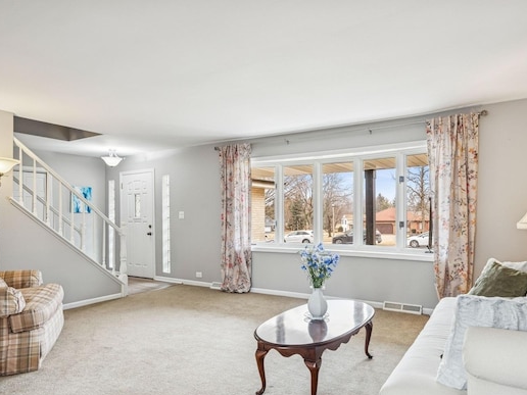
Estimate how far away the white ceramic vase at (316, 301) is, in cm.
268.0
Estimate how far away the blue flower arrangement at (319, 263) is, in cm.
267.4
